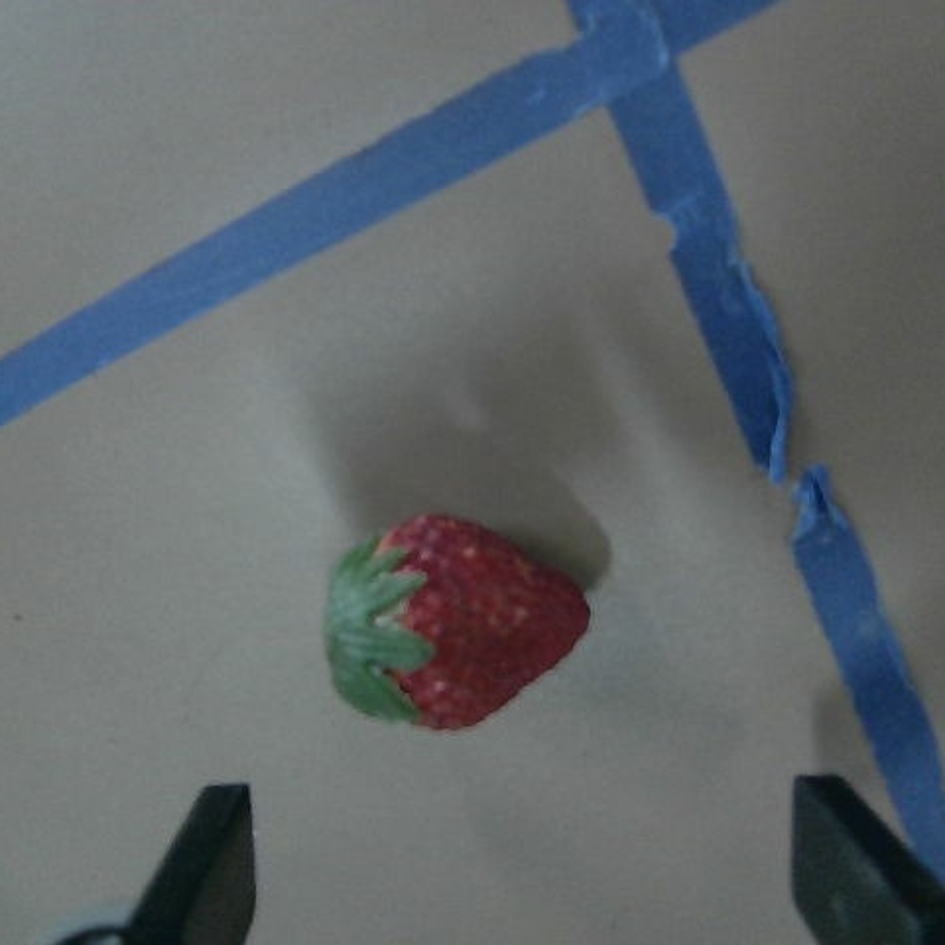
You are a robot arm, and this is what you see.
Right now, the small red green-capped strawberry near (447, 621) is 5 cm from the gripper tips.
